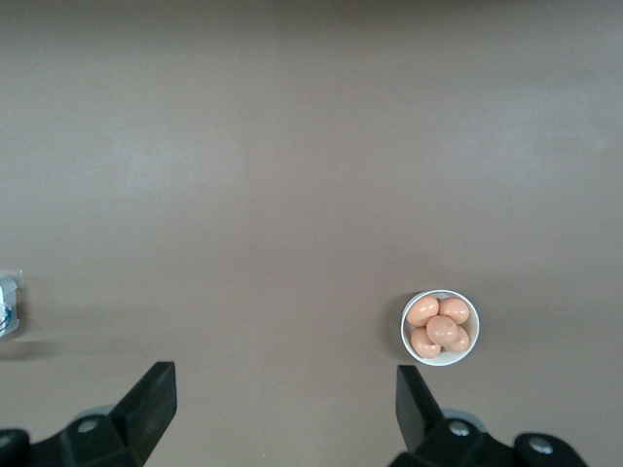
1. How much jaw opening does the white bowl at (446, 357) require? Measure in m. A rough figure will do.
about 0.12 m
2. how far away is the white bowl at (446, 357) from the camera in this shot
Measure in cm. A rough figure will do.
about 58 cm
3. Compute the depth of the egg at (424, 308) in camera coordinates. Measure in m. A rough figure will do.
about 0.57 m
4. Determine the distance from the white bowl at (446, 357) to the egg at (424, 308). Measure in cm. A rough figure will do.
about 9 cm
